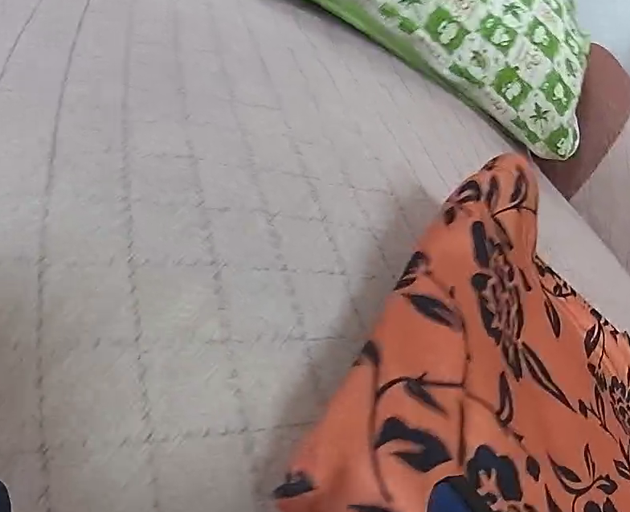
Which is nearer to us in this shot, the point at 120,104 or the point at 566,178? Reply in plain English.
Of the point at 120,104 and the point at 566,178, the lower depth value goes to the point at 120,104.
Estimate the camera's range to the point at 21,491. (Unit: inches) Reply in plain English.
Seen from the camera, the point at 21,491 lies at a depth of 4.0 inches.
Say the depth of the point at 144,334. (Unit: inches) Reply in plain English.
In this image, the depth of the point at 144,334 is roughly 6.0 inches.
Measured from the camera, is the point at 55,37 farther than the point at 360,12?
no
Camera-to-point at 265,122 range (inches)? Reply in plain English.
The range from the camera to the point at 265,122 is 11.4 inches.
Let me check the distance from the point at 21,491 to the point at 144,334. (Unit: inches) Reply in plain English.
Taking depth into account, the point at 21,491 and the point at 144,334 are 2.6 inches apart.
